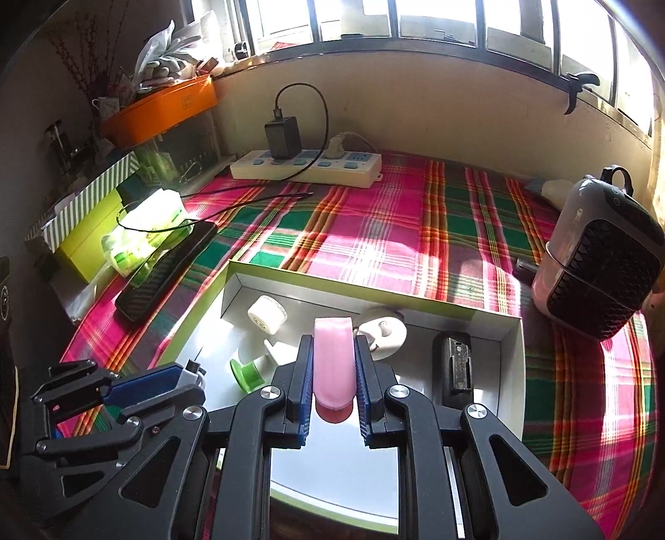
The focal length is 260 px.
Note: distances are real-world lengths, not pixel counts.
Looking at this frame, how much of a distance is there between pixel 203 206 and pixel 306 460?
14.87 inches

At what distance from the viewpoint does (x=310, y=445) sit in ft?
0.460

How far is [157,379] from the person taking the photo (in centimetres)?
12.1

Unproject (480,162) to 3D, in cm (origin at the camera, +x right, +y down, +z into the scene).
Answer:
(26.6, -20.6, 36.2)

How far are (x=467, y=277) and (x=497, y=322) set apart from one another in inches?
2.86

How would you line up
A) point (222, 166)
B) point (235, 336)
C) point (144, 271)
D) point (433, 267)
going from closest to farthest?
point (235, 336)
point (433, 267)
point (144, 271)
point (222, 166)

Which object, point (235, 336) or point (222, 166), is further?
point (222, 166)

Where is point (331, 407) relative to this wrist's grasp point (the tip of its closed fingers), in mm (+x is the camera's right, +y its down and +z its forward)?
(-1, 15, -36)

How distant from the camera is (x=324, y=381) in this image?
0.099 metres

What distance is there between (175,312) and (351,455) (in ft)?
0.697

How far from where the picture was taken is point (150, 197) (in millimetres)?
291

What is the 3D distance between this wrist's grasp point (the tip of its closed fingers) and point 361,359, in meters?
0.031

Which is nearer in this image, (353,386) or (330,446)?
(353,386)

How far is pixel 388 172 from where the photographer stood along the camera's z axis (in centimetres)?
36.7

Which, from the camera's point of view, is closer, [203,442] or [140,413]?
[203,442]

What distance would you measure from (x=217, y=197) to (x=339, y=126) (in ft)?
0.834

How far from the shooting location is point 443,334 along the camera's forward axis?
0.162m

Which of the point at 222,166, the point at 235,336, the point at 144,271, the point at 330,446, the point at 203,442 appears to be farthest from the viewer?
the point at 222,166

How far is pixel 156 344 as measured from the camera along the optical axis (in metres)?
0.203

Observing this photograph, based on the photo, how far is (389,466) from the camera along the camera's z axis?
12.6 cm

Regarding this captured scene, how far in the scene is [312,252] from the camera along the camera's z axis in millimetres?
260

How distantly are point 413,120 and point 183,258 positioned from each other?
0.411 metres

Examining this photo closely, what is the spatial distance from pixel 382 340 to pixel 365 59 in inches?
16.84

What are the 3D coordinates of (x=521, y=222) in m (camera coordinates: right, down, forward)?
(0.255, -0.075, 0.266)

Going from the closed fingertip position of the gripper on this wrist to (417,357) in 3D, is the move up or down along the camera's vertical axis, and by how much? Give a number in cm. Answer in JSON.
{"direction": "down", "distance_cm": 2.1}

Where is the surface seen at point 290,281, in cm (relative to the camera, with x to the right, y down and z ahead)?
(-3.2, 0.2, 20.3)

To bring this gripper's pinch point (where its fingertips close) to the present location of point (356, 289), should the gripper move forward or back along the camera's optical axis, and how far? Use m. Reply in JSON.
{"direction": "forward", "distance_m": 0.052}
